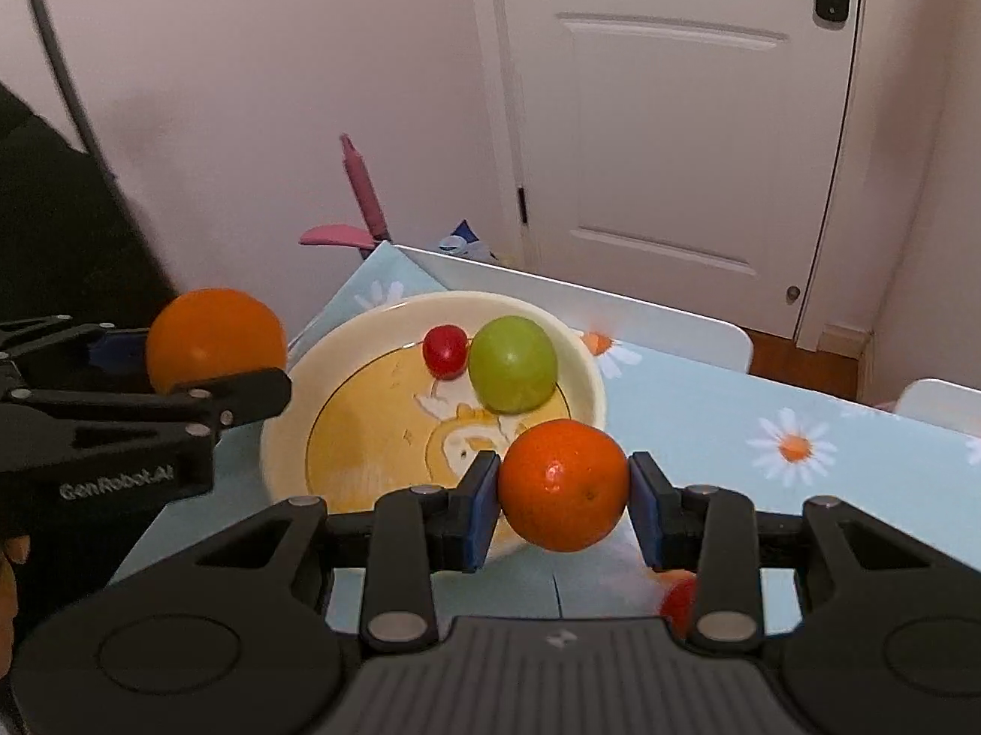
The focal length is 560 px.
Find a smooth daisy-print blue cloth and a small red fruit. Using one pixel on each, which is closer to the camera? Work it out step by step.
Smooth daisy-print blue cloth: pixel (975, 498), depth ~ 25.6 cm
Small red fruit: pixel (445, 346), depth ~ 34.5 cm
Depths: 25.6 < 34.5
Answer: smooth daisy-print blue cloth
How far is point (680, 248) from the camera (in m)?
1.352
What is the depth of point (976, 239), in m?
0.604
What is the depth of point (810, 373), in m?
1.318
